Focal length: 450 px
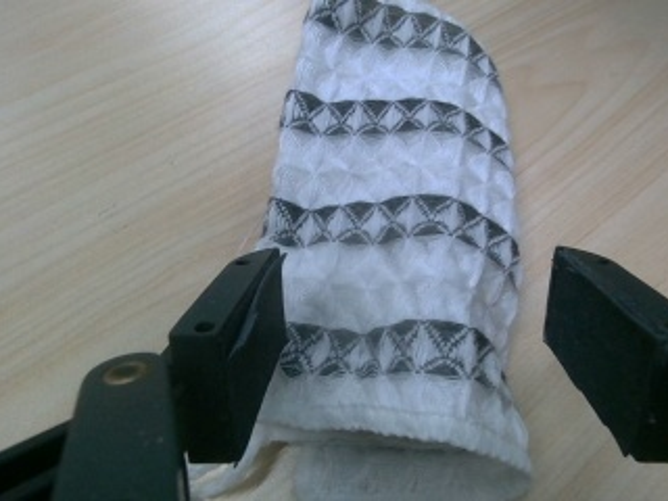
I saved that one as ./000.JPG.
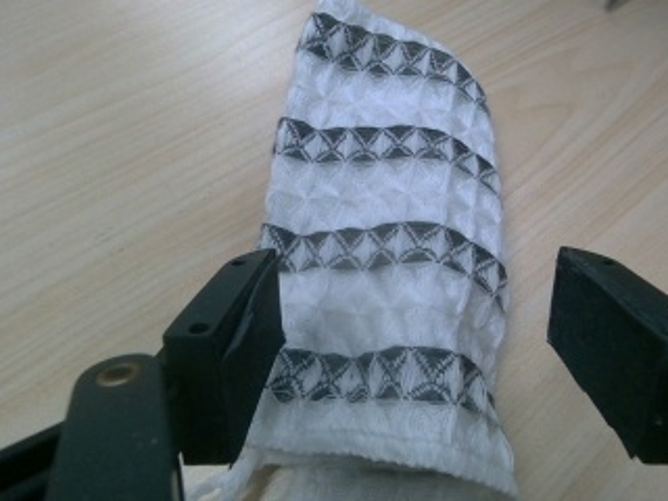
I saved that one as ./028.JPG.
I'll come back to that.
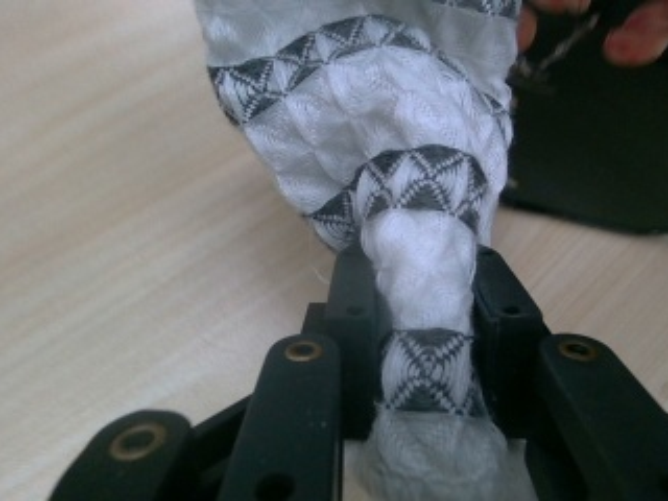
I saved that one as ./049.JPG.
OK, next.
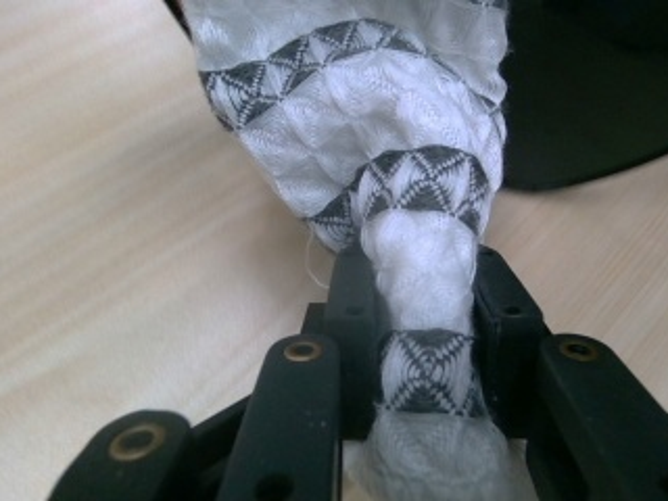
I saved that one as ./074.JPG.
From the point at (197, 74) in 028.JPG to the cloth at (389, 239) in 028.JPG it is 139 millimeters.
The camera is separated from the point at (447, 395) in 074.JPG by 69 millimeters.
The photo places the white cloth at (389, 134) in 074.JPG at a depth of 78 millimeters.
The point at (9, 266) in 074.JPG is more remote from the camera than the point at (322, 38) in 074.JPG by 63 millimeters.
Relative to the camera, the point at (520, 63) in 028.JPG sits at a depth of 197 millimeters.
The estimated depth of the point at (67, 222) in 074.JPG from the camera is 151 millimeters.
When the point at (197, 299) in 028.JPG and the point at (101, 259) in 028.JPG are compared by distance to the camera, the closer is the point at (197, 299) in 028.JPG.
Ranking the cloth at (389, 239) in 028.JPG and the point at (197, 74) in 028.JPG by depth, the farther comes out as the point at (197, 74) in 028.JPG.
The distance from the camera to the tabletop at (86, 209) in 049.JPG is 163 millimeters.
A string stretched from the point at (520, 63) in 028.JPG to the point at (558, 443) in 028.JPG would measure 159 millimeters.
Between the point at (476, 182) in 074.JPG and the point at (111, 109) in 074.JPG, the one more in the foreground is the point at (476, 182) in 074.JPG.
